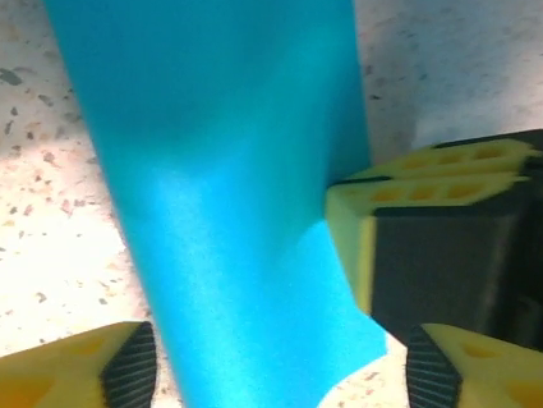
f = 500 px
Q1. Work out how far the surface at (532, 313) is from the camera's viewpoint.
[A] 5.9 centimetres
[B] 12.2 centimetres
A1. [B] 12.2 centimetres

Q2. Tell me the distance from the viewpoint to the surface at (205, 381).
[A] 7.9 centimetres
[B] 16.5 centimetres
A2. [B] 16.5 centimetres

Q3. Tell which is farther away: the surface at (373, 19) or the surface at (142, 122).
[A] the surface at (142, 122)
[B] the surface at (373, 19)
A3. [B] the surface at (373, 19)

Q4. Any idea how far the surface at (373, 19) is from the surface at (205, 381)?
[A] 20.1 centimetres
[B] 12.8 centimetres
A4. [B] 12.8 centimetres

